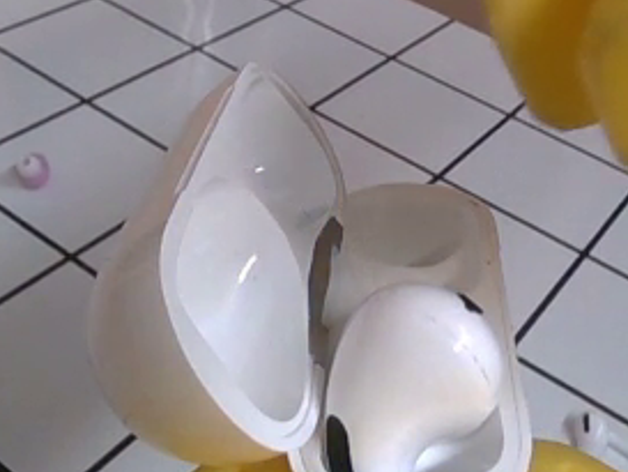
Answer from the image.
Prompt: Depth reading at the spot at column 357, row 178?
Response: 54.8 centimetres

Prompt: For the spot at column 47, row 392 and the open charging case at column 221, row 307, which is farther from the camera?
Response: The spot at column 47, row 392

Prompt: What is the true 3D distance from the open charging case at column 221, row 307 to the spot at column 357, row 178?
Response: 47.1 centimetres

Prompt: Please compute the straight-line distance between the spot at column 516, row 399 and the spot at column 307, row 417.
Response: 1.9 centimetres

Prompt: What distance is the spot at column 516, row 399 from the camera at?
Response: 8.1 centimetres

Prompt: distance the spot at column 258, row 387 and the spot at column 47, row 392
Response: 34.8 centimetres

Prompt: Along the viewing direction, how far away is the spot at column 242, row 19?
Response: 67.6 centimetres

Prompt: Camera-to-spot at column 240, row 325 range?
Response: 8.1 centimetres

